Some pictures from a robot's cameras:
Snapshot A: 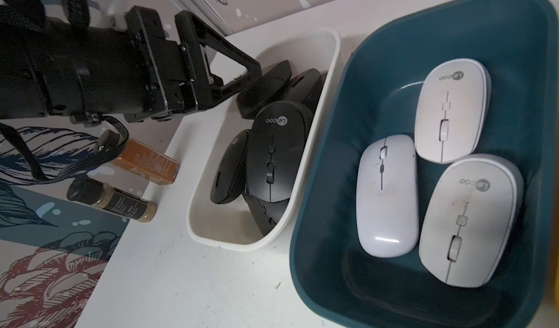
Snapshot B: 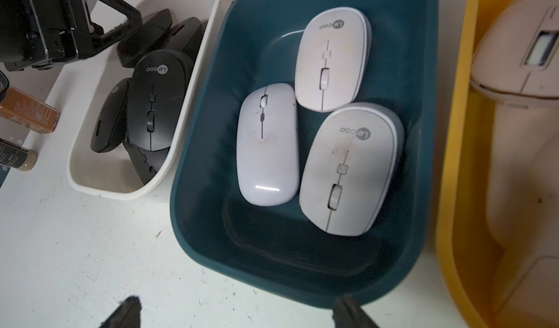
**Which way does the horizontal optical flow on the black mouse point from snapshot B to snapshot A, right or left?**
right

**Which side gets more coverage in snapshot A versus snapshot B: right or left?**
left

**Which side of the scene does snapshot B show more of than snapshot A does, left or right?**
right

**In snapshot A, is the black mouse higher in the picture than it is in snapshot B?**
no

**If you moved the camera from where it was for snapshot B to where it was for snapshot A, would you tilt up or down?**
up

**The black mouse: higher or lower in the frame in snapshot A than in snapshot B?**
lower

